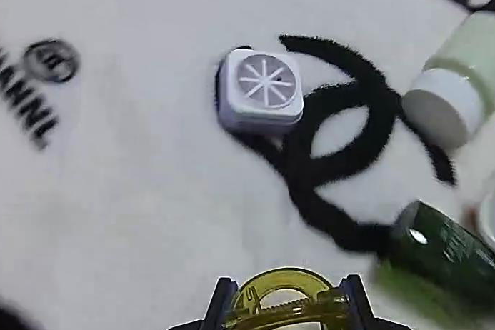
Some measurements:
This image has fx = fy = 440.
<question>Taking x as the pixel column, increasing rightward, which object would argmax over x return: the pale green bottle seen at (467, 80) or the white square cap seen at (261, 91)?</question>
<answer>the pale green bottle</answer>
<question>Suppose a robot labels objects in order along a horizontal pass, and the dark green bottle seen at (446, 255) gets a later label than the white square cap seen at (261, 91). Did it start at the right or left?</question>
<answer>left</answer>
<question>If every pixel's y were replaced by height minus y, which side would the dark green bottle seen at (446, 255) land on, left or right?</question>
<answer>right</answer>
